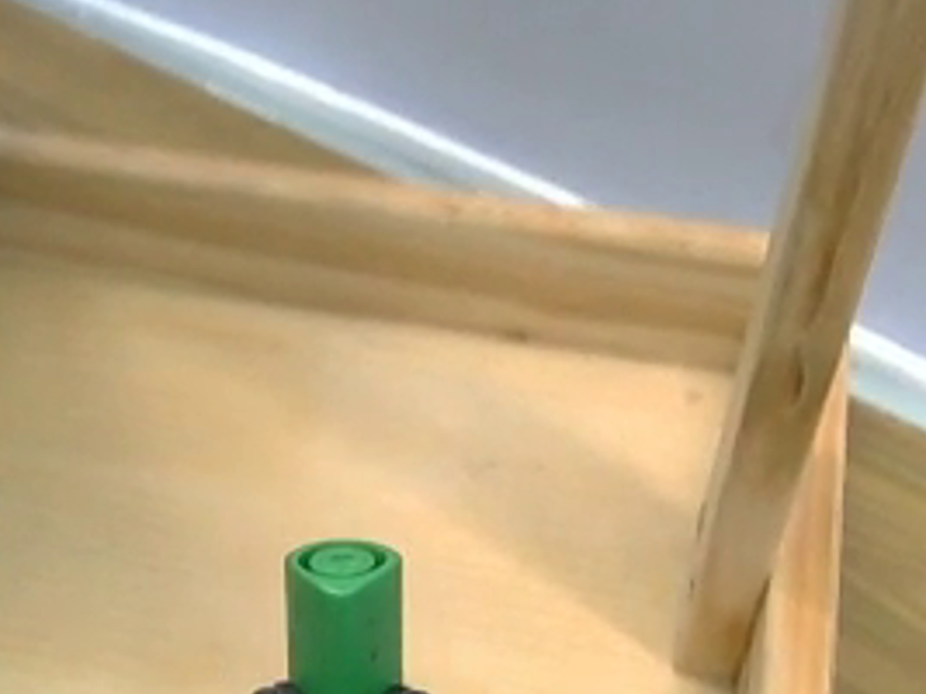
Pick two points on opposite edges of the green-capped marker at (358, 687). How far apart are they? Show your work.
Real size ≈ 1.0 cm
Edges: (298, 689), (398, 686)
Size in pixels = √((398 − 298)² + (689 − 686)²) = 100 px
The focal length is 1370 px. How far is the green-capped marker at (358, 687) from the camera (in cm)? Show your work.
Depth = focal length × real size / size in pixels = 1370 × 1.0 / 100 = 13.7 cm
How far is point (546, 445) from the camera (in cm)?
43.2
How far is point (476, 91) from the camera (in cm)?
52.7
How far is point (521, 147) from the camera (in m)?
0.529
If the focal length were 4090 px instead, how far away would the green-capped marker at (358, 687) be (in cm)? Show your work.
Depth = focal length × real size / size in pixels = 4090 × 1.0 / 100 = 40.9 cm
